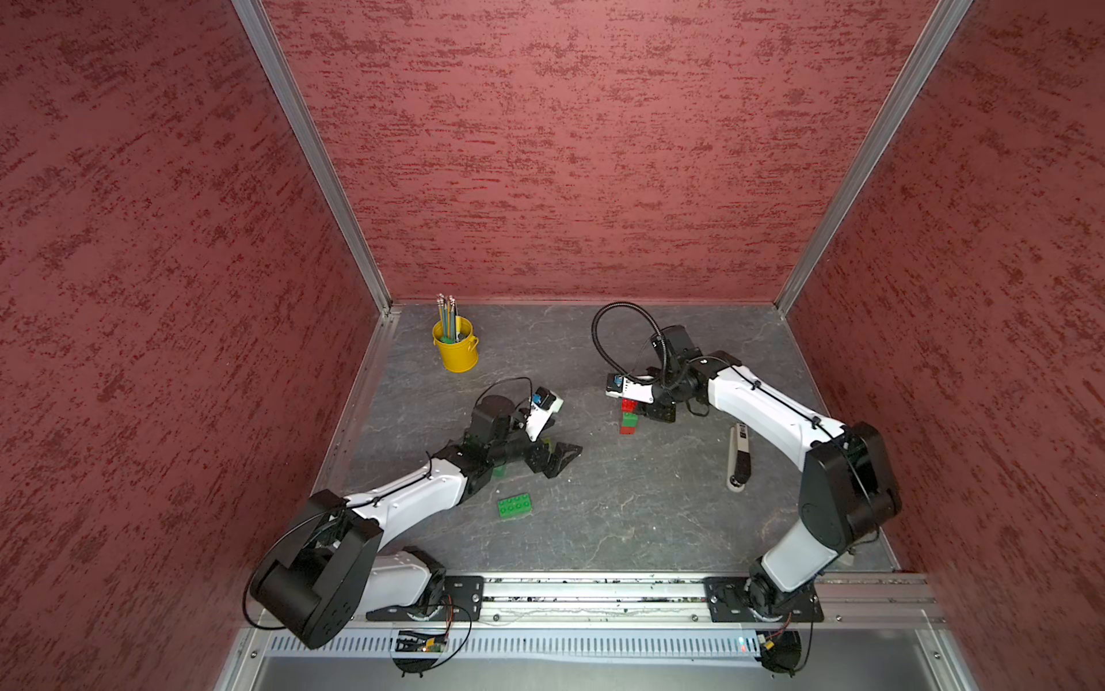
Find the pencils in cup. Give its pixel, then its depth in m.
(448, 317), 1.007 m
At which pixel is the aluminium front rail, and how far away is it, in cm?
(512, 601), 76.6 cm
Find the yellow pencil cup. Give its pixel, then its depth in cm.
(460, 349), 100.9 cm
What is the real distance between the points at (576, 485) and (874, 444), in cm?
56.8
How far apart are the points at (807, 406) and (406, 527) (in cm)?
94.4
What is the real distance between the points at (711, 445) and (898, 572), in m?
0.424
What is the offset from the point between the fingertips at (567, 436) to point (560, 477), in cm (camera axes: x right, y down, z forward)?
-1.5, 10.3, 6.3
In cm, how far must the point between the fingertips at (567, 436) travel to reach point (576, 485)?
12.9
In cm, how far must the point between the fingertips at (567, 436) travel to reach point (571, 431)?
13.6
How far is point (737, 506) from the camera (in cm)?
87.0
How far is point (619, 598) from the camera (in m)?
0.772
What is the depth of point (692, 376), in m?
0.650
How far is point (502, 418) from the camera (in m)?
0.681
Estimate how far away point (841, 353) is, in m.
1.017
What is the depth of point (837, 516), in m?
0.461
